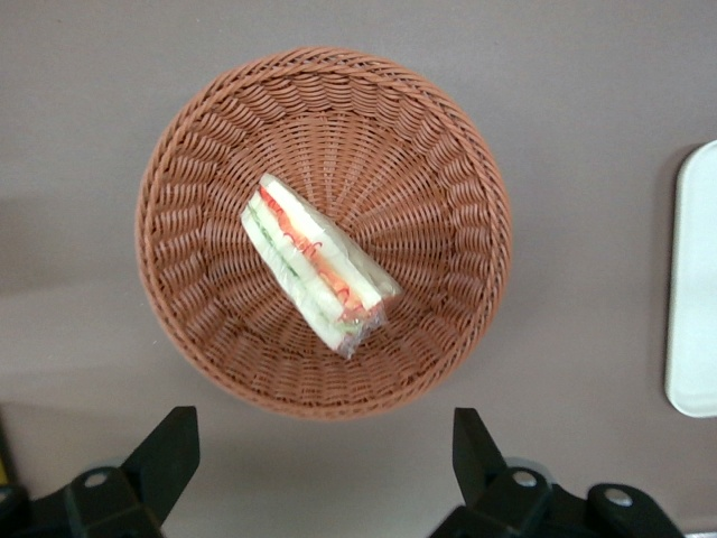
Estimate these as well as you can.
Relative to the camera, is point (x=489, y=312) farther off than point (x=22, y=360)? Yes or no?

no

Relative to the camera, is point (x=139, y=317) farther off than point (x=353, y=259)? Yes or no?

yes

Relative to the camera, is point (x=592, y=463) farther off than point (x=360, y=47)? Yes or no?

yes

